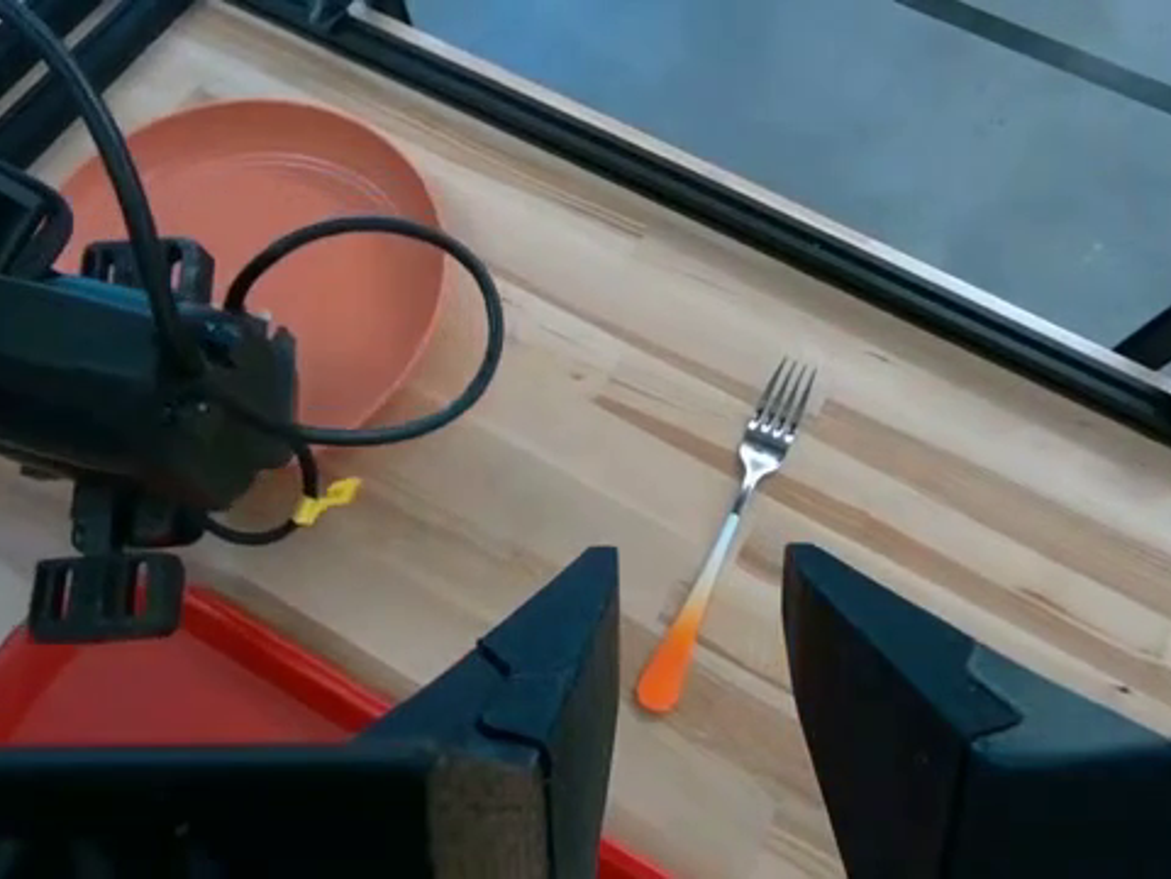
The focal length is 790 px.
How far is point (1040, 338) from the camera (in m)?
0.470
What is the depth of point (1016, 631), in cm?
42.3
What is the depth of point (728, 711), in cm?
40.7
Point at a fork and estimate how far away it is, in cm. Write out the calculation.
Location: (723, 531)
Edges: (645, 712), (802, 362)
Size in the image = √((802 - 645)² + (712 - 362)²) = 384 px
Actual size ≈ 21.9 cm
Distance from the camera = focal length × actual size / size in the image = 790 × 21.9 / 384 = 45.1 cm
